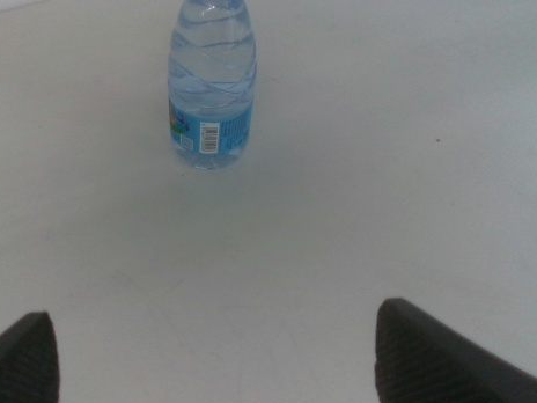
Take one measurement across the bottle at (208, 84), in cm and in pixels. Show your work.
Real span: about 6.0 cm
Opposite edges: (168, 84), (254, 84)
Span in the image = 254 - 168 = 86 px
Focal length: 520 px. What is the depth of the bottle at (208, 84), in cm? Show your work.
Depth = focal length * real span / span in the image = 520 * 6.0 / 86 = 36.3 cm
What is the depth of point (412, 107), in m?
0.47
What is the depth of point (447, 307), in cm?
35.3
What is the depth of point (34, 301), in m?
0.35
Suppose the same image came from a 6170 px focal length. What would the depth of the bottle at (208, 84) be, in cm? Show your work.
Depth = focal length * real span / span in the image = 6170 * 6.0 / 86 = 430.5 cm
